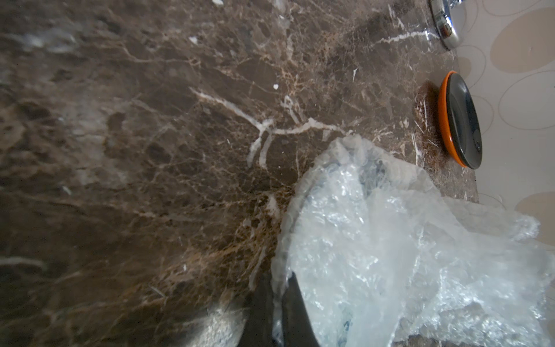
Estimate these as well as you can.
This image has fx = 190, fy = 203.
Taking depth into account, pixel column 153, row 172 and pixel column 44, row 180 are three centimetres apart.
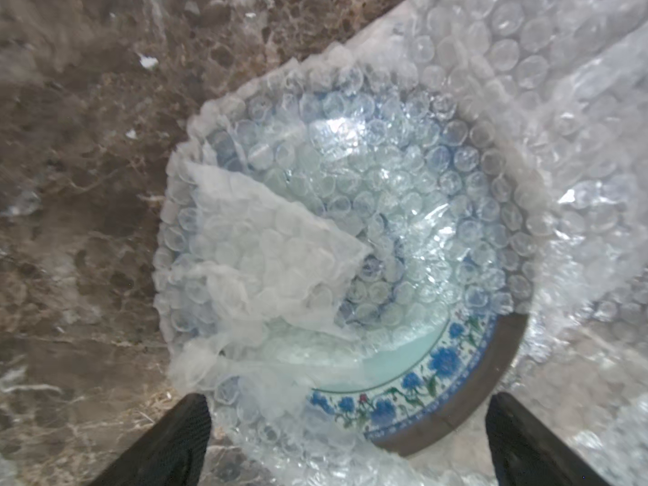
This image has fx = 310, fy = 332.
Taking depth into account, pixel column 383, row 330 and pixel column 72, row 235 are fifteen centimetres apart.
